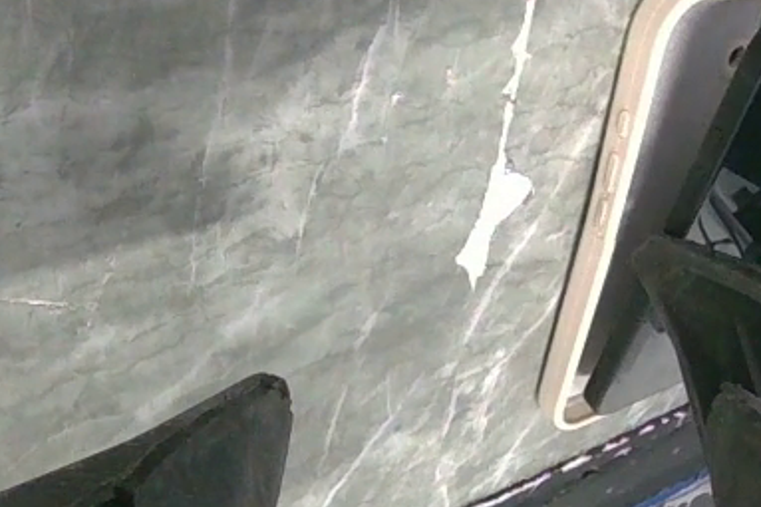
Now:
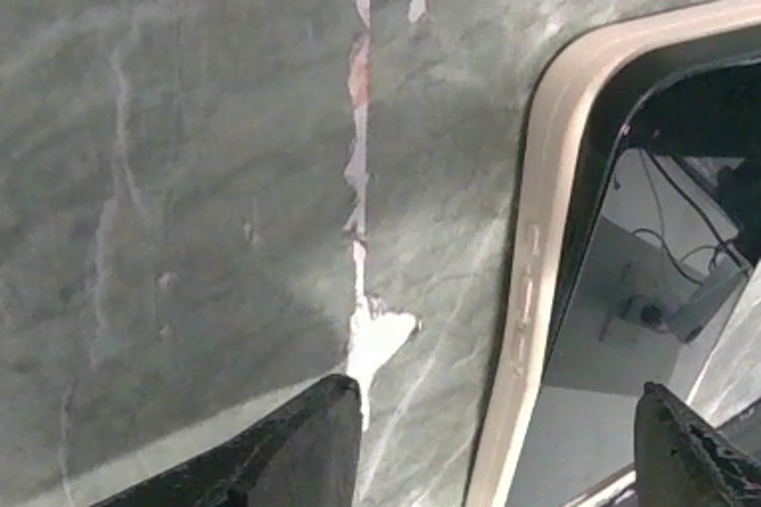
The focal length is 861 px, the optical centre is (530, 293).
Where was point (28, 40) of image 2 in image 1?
out of view
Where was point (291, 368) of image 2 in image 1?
[447, 198]
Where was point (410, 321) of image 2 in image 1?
[527, 185]
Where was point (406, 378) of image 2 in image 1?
[515, 237]
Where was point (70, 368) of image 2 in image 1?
[327, 149]
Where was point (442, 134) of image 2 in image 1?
[574, 35]
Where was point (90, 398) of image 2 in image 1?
[331, 177]
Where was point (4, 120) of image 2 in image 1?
out of view
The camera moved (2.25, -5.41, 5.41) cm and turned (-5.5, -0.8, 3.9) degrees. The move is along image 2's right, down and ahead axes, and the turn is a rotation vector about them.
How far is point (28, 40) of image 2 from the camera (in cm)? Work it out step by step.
Match in image 1: out of view, so can't triangulate
Estimated depth ~ 9.0 cm
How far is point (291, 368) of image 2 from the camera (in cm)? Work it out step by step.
Match in image 1: (447, 198)
Lens distortion: small
With the camera's turn undone = (447, 198) rotated by (5.5, 0.8, -3.9) degrees = (449, 119)
Disparity in y = 119 - 368 = -249 px
Pixels from centre = 119 - 293 = -174 px
Depth = (focal length * move down - pixels from centre * move ahead) / disparity = (861 * (-5.41) - (-174) * 5.41) / (-249) = (-4658.01 - (-941.34)) / (-249) = -3716.67 / (-249) = 14.9 cm
